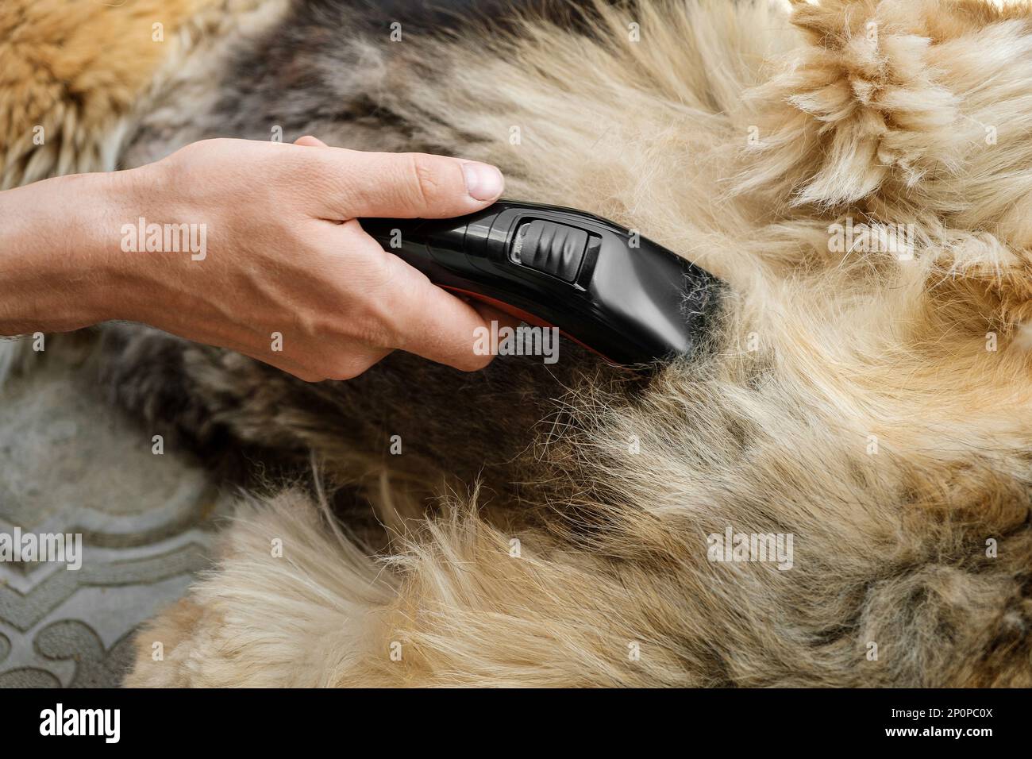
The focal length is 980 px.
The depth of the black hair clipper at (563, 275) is 348 millimetres.
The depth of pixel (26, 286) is 405 millimetres.
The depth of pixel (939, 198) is 362 millimetres.
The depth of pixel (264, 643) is 384 millimetres.
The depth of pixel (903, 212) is 364 millimetres.
